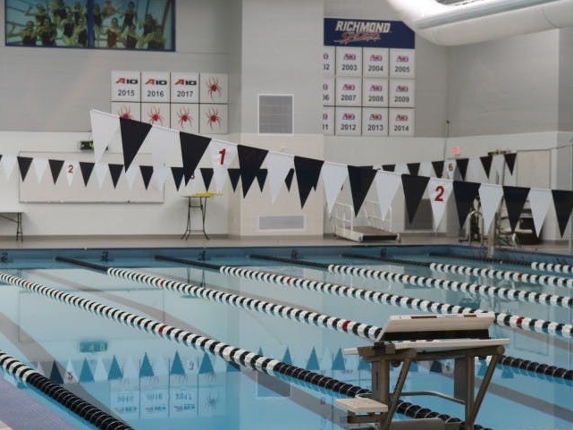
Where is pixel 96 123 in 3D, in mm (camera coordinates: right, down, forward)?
(-1367, -658, 7228)

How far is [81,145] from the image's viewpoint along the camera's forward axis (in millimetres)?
16663

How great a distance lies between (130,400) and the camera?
5.83 meters

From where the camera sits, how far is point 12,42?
16.5m

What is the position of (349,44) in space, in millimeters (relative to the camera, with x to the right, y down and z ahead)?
(1124, -3079, 18322)

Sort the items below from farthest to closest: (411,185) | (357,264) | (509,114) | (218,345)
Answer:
(509,114), (357,264), (411,185), (218,345)

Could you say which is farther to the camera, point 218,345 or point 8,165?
point 8,165

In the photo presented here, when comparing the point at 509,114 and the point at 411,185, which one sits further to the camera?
the point at 509,114

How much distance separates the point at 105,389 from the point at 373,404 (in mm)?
2729

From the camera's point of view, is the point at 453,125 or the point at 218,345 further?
the point at 453,125

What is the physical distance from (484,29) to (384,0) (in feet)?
9.05

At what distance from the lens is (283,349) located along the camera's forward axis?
24.9 ft

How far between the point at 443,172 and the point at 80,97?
6105 mm

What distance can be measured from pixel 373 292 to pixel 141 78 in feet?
26.3

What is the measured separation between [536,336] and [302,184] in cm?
228

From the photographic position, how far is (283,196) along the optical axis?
17.4m

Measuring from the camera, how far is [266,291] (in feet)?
36.2

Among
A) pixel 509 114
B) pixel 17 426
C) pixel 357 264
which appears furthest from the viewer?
pixel 509 114

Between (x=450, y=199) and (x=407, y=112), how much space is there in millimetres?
1814

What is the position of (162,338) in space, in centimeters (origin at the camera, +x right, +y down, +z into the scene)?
(-98, 98, 793)

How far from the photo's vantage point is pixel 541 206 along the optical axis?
953cm

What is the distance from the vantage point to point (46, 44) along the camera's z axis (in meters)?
16.7

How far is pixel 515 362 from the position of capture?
697 cm
